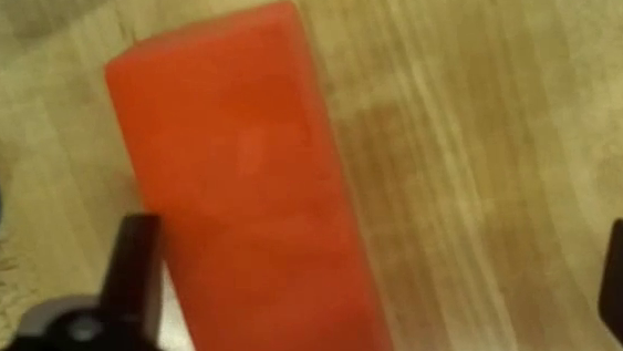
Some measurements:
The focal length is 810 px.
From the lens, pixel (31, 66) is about 190 millimeters away.
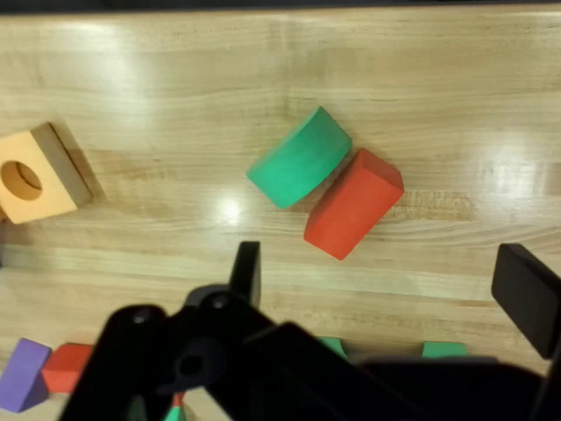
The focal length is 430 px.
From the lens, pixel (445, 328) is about 398 millimeters away.
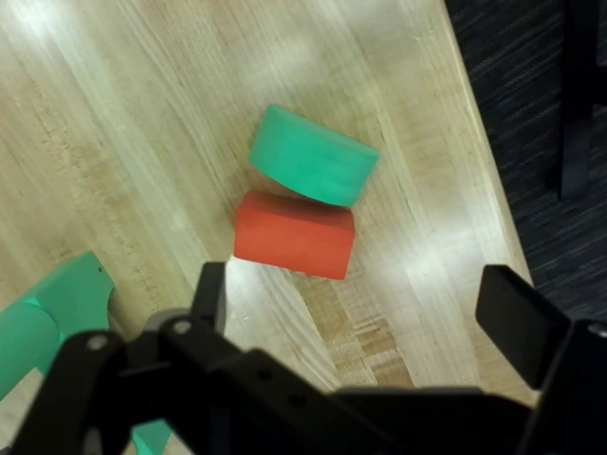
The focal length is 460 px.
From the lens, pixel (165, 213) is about 343 millimeters away.
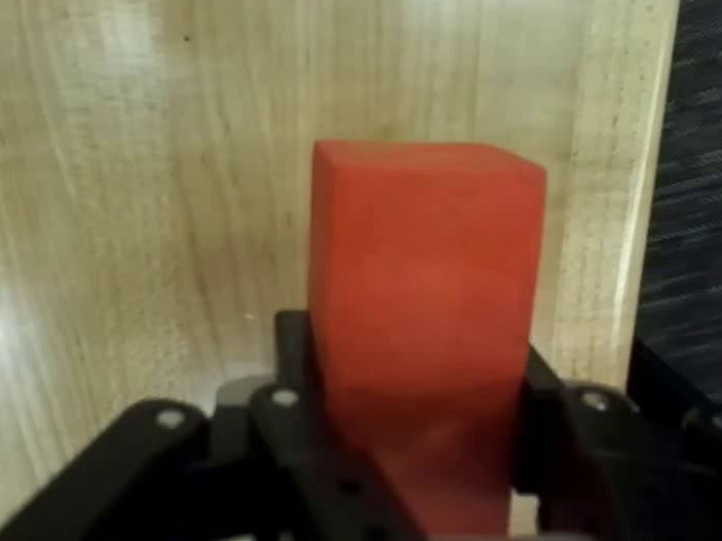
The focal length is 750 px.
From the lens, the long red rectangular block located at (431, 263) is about 136 millimeters away.
